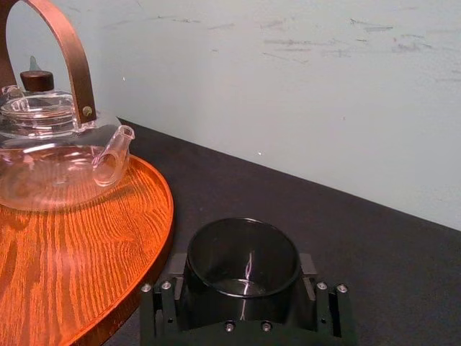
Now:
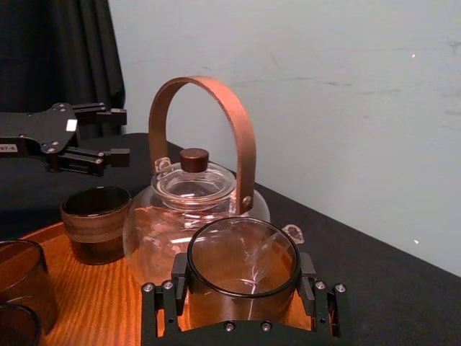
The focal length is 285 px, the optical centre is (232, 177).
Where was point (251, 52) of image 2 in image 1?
out of view
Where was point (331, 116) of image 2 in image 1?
[188, 52]
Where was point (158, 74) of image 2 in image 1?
[23, 17]
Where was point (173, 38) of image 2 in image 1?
out of view
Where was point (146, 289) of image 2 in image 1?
on the gripper
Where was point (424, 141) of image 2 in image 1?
[254, 67]
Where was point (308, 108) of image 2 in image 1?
[170, 46]
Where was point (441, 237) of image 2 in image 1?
[273, 145]
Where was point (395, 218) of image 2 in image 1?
[244, 136]
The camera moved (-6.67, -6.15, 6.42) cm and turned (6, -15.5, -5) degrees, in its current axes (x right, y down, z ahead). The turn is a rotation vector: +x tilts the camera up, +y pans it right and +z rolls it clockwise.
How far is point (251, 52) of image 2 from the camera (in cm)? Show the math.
Match in image 1: out of view, so can't triangulate
Depth by eye ≈ 47.0 cm
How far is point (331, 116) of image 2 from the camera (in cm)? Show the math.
Match in image 1: (188, 52)
Lens distortion: small
With the camera's turn undone = (188, 52) rotated by (-6, 15.5, 5) degrees = (275, 86)
Disparity in x = 275 − 331 = -56 px
Pixels from centre = 275 − 232 = 43 px
Depth = (focal length × move right − pixels from centre × move ahead) / disparity = (285 × (-6.67) − 43 × 6.42) / (-56) = (-1900.95 − 276.06) / (-56) = -2177.01 / (-56) = 38.9 cm
